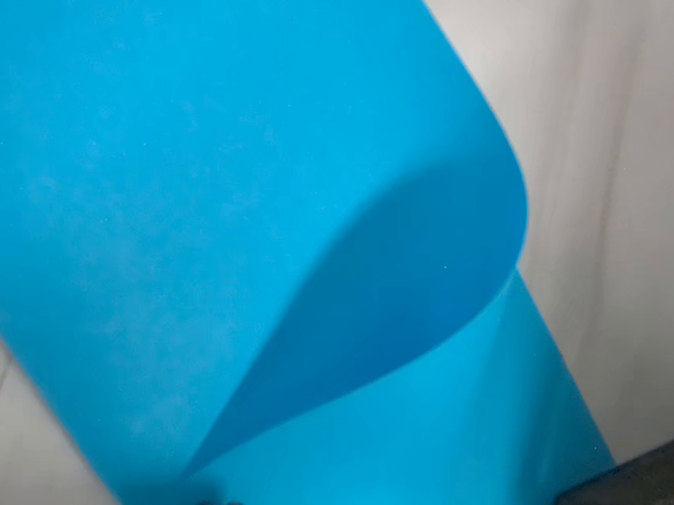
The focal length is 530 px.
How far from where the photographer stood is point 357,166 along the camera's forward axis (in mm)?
110

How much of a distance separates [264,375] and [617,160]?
0.358 ft

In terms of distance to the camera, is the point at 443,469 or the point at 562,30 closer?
the point at 443,469

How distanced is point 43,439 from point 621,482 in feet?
0.391

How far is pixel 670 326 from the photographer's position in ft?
0.547

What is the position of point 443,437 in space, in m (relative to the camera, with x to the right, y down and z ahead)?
(0.021, 0.036, 0.123)

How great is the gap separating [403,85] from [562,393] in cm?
7.9

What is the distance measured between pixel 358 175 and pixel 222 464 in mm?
58

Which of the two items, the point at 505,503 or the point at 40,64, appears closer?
the point at 40,64

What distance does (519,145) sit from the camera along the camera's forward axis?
0.137 meters

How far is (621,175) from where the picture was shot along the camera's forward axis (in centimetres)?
15.6

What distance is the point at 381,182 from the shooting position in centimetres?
11.3

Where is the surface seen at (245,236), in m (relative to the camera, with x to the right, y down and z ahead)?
(-0.018, -0.003, 0.097)

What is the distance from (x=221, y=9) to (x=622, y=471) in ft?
0.404

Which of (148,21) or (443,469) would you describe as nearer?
(148,21)

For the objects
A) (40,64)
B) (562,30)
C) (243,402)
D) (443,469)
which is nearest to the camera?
(40,64)

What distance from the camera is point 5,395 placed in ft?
0.254

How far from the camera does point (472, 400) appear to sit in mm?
127

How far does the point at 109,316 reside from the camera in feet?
0.279

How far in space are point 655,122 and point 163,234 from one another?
138mm

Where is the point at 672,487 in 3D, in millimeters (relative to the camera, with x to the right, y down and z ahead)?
(65, 44, 128)

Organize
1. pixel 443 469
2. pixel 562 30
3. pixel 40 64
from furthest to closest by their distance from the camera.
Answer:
pixel 562 30 → pixel 443 469 → pixel 40 64

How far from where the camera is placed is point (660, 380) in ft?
0.539
